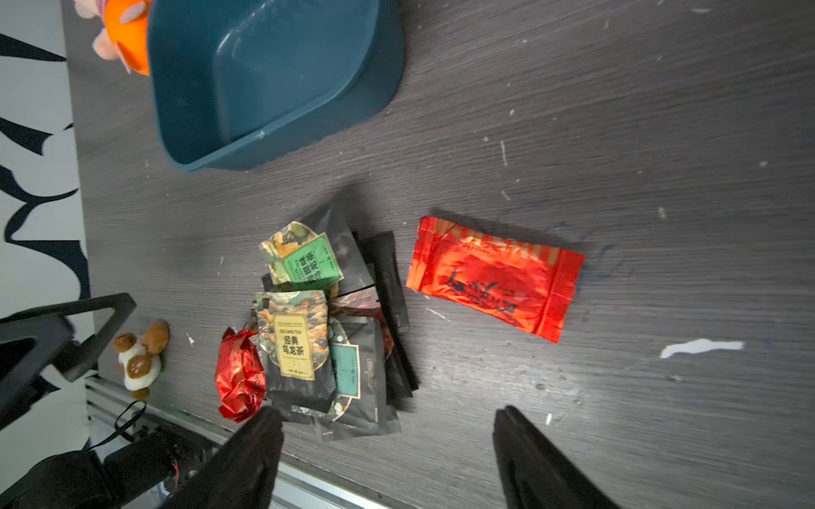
With the green label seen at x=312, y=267 as the reference, is the puffier red sachet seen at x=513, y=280 to its left or right in the image?
(a) left
(b) right
=> b
Looking at this image, if the gripper moves 0.06 m forward, will the fingertips stop short of the puffier red sachet?
(a) No
(b) Yes
=> b
Is a 0.22 m forward movement of the gripper going to overshoot the green label with the fingertips?
(a) Yes
(b) No
=> a
